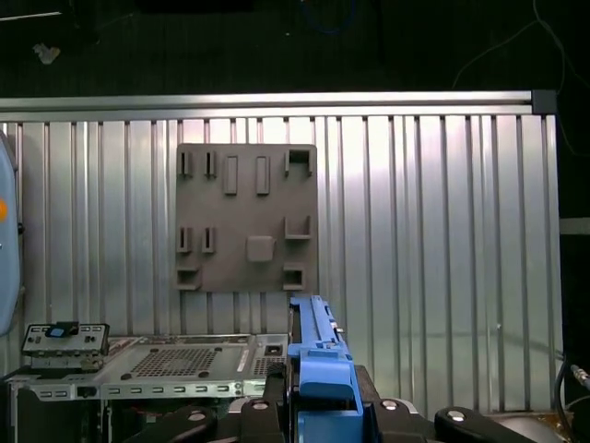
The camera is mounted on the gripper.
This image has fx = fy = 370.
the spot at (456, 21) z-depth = 1.41 m.
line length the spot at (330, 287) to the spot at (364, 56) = 1.13 m.
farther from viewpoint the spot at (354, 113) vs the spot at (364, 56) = The spot at (364, 56).
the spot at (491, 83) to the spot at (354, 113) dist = 1.16 m.
